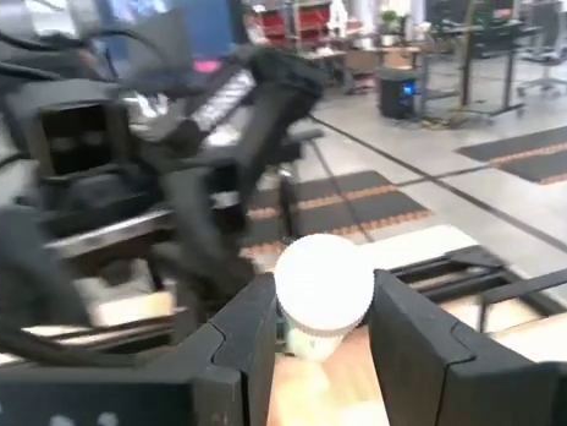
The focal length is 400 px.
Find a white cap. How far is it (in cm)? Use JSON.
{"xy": [325, 277], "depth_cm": 9.7}
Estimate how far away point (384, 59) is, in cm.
490.0
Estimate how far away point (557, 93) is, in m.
4.66
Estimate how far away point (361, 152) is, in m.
3.78
